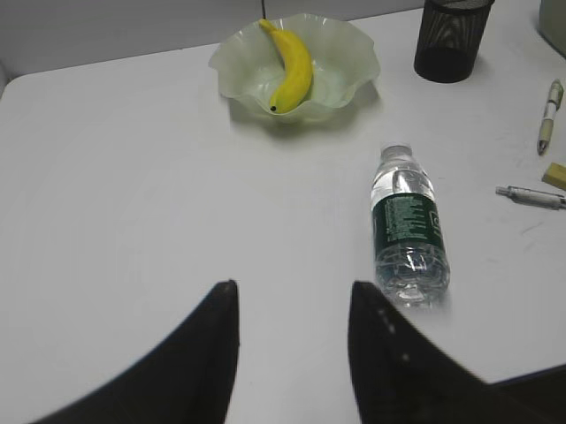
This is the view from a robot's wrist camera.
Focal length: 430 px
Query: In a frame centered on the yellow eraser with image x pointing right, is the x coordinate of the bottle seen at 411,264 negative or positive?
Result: negative
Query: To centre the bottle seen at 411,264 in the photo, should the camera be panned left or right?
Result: right
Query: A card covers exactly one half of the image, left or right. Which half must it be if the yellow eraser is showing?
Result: left
